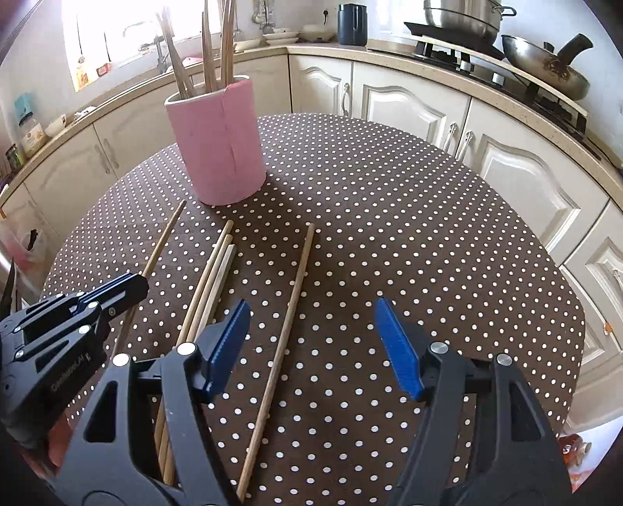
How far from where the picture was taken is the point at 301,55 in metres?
0.779

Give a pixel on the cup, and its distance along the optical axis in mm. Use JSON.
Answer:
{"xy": [218, 143], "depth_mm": 178}

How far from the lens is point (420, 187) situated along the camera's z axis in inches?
9.34

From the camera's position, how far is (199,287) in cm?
16.1

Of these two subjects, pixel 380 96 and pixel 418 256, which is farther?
pixel 380 96

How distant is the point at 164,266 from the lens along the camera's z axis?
0.179 meters

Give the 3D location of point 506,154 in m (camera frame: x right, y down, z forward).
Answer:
(0.448, -0.199, 0.394)

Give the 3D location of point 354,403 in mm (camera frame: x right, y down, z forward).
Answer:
(24, 94, 113)

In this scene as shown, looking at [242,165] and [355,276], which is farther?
[242,165]

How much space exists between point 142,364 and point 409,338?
0.102 m

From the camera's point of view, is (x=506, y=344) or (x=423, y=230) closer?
(x=506, y=344)

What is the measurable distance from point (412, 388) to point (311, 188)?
0.204 metres

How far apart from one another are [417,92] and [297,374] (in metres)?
0.682

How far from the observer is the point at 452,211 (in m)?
0.213

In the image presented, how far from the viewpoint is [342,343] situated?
13.9cm

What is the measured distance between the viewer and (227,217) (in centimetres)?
21.4

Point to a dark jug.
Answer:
[352,23]

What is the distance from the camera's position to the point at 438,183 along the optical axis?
242 mm

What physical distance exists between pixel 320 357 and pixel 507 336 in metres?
0.144

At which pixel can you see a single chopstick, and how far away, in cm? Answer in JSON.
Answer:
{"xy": [292, 307], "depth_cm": 15.4}
